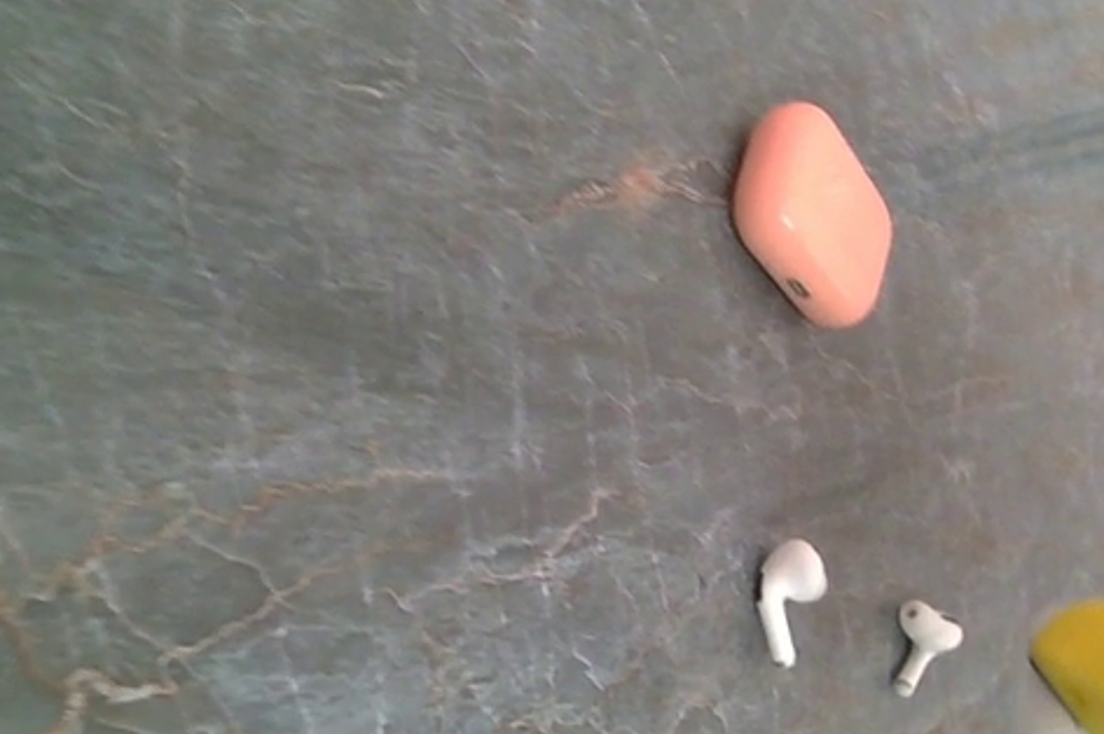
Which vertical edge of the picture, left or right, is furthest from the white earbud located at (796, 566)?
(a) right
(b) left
(b) left
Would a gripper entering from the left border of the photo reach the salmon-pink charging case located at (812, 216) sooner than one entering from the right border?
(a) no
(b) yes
(a) no
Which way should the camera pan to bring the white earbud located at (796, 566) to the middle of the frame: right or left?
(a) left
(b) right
(b) right
